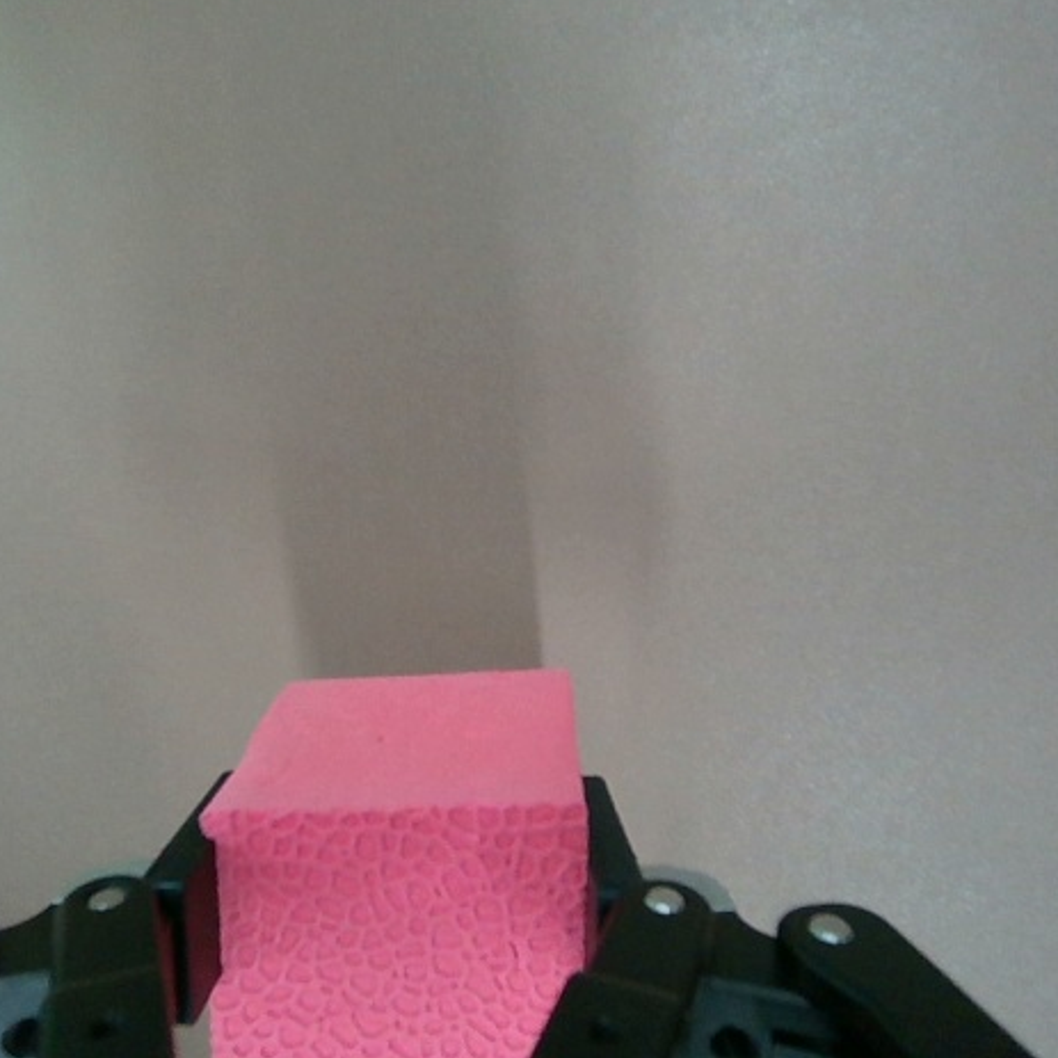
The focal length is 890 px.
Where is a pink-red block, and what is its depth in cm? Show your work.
Pixel: (396, 826)
Opposite edges: (221, 880), (586, 861)
Apparent size = √((586 - 221)² + (880 - 861)²) = 365 px
Physical size ≈ 5.4 cm
Depth = focal length · physical size / apparent size = 890 · 5.4 / 365 = 13.2 cm
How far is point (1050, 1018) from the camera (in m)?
0.216
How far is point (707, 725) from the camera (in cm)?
23.0
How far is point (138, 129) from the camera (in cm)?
25.6
